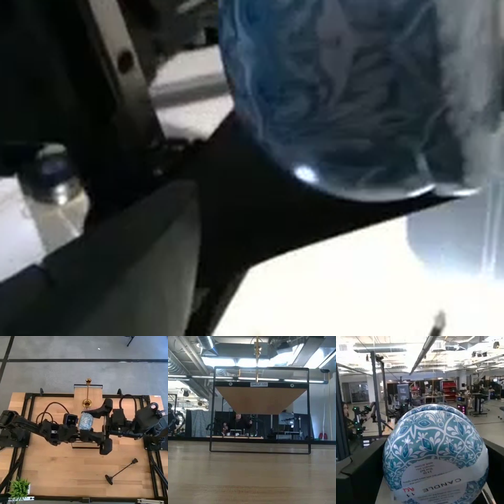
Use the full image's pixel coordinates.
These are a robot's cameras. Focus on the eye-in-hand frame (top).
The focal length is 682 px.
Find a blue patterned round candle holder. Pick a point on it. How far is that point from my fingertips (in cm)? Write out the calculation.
Where the fingertips would meet: pixel (354, 211), depth: about 11.0 cm
Blue patterned round candle holder: pixel (347, 34), depth: about 10.2 cm
Forward = object depth - fingertip depth = 10.2 - 11.0 = -0.8 cm
Right of the fingertips: about -0.2 cm
Down from the fingertips: about -2.8 cm
Total distance = sqrt(forward^2 + right^2 + down^2) = sqrt((-0.8)^2 + (-0.2)^2 + (-2.8)^2) = 2.9 cm
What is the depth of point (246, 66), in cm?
10.9
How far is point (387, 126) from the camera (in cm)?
10.4
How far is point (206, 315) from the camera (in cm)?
16.7
